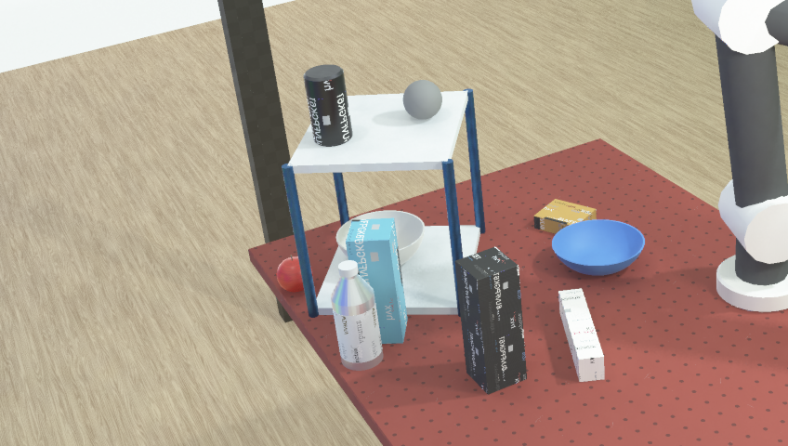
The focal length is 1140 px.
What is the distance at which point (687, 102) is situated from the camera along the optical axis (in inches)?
182.44

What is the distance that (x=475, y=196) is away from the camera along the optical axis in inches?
83.52

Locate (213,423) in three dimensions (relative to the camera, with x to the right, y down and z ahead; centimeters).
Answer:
(-49.8, 55.2, 314.8)

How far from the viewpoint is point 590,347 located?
5.668 ft

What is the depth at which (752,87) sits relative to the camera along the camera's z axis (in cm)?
166.8

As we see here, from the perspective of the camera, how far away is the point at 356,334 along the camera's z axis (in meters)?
1.786

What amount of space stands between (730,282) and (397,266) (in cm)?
54.3

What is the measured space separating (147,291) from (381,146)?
7.021ft

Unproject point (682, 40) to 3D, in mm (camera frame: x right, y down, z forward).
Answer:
(1323, -837, 5238)

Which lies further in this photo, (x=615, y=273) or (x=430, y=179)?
(x=430, y=179)

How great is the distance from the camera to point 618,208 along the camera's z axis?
2182mm

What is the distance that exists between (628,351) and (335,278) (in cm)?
55.1

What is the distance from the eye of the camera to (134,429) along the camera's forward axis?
10.379 ft

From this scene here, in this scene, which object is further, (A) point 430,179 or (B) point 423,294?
(A) point 430,179

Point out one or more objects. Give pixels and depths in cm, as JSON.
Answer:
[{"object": "bottle", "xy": [356, 320], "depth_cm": 177.4}]

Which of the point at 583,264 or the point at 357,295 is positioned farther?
the point at 583,264

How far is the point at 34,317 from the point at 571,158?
211.2cm

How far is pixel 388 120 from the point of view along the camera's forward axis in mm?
1954
